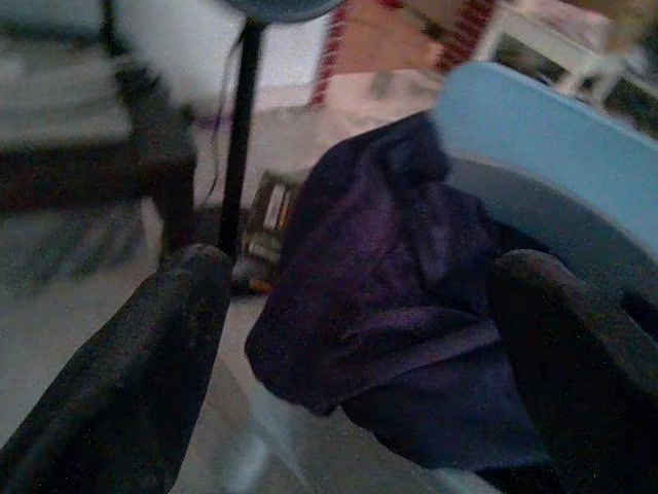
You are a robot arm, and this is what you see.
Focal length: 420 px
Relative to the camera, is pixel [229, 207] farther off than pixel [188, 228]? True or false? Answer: True.
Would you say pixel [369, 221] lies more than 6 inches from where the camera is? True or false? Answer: True.
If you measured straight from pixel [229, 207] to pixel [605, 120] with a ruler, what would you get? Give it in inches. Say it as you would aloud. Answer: Twenty-eight inches.
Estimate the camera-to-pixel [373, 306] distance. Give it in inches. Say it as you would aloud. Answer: Nine inches.
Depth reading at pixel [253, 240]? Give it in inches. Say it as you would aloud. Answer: Thirty-four inches.
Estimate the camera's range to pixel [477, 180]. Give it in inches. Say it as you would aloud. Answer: Seventeen inches.
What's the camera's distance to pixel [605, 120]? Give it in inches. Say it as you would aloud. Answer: Sixteen inches.
